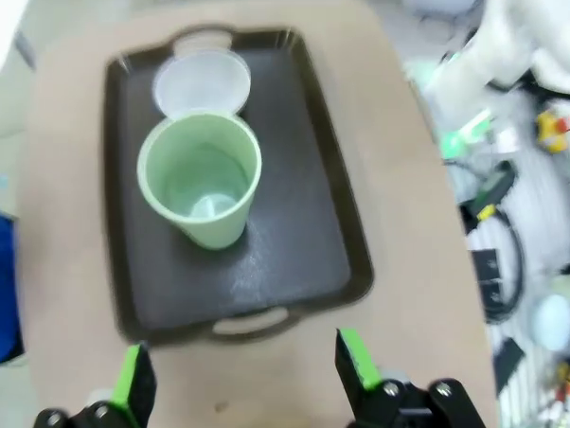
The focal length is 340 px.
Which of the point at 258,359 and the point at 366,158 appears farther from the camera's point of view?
the point at 366,158

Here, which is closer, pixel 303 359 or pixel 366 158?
pixel 303 359

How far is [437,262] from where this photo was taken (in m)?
0.414

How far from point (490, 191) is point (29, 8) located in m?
2.695

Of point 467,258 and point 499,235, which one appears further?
point 499,235

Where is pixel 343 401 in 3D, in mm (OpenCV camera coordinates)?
(69, 215, 353)

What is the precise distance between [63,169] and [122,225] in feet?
0.419

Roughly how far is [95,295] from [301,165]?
0.298 m

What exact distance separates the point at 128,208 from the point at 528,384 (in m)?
0.795

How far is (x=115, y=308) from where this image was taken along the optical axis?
1.067 ft

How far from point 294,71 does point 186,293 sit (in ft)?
1.097

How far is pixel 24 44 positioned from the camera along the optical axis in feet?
2.170

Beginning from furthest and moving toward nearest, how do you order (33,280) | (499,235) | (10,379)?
(10,379)
(499,235)
(33,280)

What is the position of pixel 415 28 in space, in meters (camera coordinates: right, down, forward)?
(0.793, -1.122, 1.769)

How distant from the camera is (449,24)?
184.2 centimetres

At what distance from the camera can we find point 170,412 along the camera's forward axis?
1.067 ft

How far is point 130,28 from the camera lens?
46.6cm

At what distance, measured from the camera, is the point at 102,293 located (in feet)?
1.162

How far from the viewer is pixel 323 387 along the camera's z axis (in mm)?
355

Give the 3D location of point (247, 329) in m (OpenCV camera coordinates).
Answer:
(-0.041, 0.128, 0.365)

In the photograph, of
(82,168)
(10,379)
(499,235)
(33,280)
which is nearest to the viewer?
(33,280)

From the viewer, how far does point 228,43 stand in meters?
0.456

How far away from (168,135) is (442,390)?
24.3 cm
